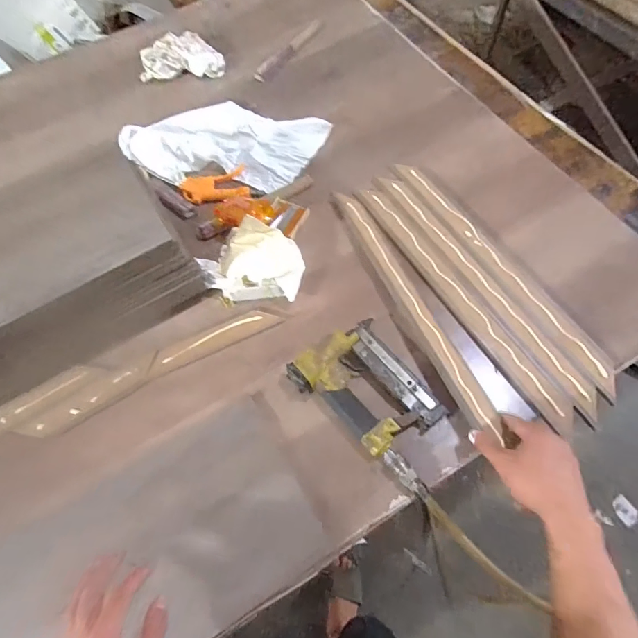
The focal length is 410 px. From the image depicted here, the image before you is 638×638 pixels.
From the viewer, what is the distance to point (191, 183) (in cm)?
77.3

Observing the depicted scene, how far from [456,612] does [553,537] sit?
3.436 ft

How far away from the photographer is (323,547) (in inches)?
19.78

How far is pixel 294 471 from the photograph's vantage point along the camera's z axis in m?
0.551

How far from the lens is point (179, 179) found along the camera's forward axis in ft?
2.548

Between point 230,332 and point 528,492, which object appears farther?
point 230,332

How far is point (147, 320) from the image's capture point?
2.130 feet

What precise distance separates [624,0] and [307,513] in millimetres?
1749

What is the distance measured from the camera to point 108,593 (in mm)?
412

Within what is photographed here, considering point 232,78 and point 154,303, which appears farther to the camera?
point 232,78

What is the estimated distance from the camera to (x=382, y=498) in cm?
53.0

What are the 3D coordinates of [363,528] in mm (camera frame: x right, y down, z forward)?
(57, 266, 517)

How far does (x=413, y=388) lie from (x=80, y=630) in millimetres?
442

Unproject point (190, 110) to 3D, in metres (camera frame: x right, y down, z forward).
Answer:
(-0.266, -0.432, 0.843)

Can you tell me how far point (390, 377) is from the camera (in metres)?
0.576

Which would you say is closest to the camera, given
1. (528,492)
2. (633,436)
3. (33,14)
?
(528,492)

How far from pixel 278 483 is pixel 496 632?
3.462ft

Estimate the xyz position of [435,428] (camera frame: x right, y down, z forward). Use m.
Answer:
(0.165, 0.155, 0.574)

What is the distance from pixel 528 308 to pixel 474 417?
0.208 meters

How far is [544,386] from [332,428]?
30.3cm

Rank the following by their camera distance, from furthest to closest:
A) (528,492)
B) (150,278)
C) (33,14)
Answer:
(33,14) → (150,278) → (528,492)

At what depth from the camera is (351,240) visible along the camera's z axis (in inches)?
27.84

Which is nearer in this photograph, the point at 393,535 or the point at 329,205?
the point at 329,205
